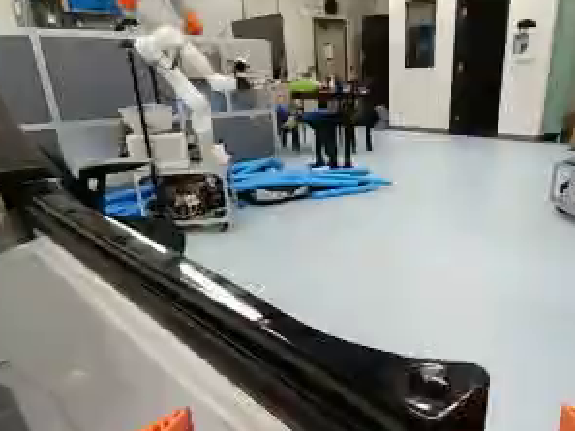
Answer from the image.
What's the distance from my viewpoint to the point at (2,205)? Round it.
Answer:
0.5 meters
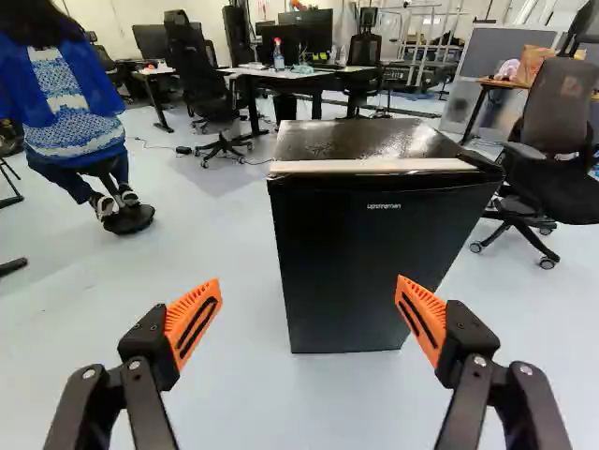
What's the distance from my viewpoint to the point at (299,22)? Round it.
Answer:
2.2 meters
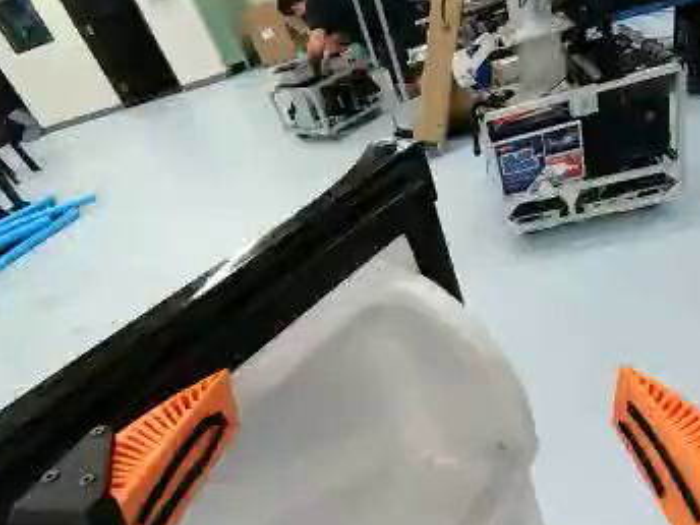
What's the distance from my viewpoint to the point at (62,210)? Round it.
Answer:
3.6 meters
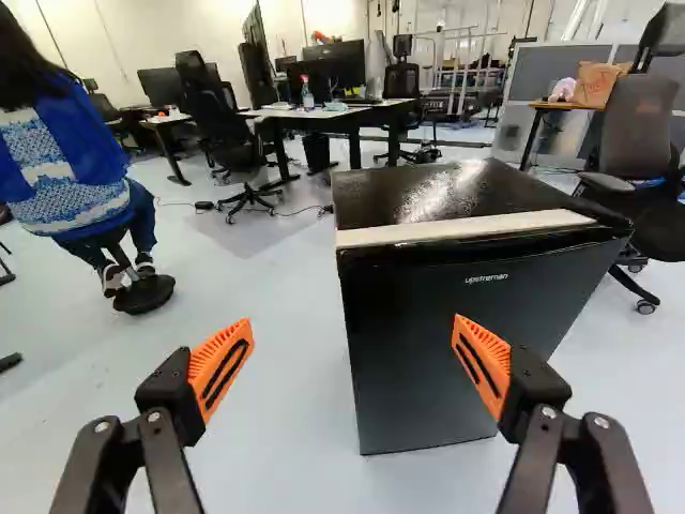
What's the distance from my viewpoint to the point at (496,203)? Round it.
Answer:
0.5 meters
